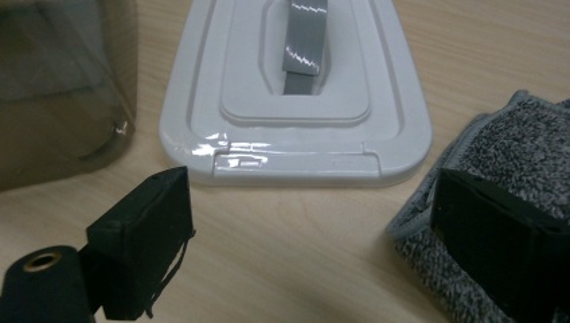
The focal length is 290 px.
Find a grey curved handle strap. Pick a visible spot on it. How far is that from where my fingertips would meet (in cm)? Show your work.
Where the fingertips would meet: at (307, 183), depth: about 11.2 cm
Grey curved handle strap: at (303, 23), depth: about 18.5 cm
Ahead = object depth - fingertip depth = 18.5 - 11.2 = 7.3 cm
Right of the fingertips: about 0.3 cm
Down from the fingertips: about -9.7 cm
Distance = sqrt(ahead^2 + right^2 + down^2) = sqrt(7.3^2 + 0.3^2 + (-9.7)^2) = 12.1 cm
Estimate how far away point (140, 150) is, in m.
0.180
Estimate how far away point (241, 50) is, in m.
0.214
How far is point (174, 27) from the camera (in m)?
0.246
